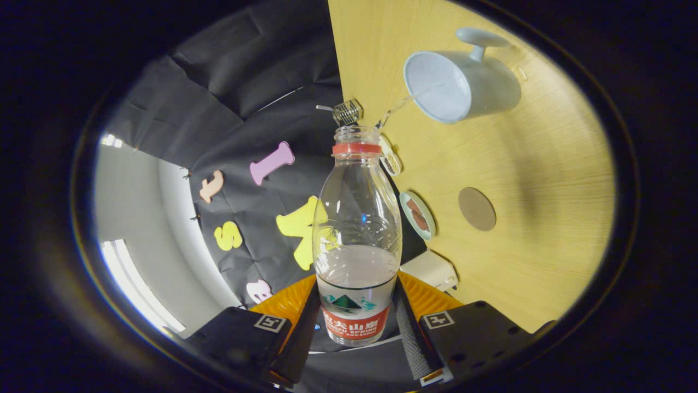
From the camera, how far is the spot at pixel 220,257? A rough figure will do.
94 cm

From the camera, how far is the dark booth wall at 240,136? A rough figure will do.
90 cm

From the camera, how far is the spot at pixel 504,234? A rough figure will do.
21 cm

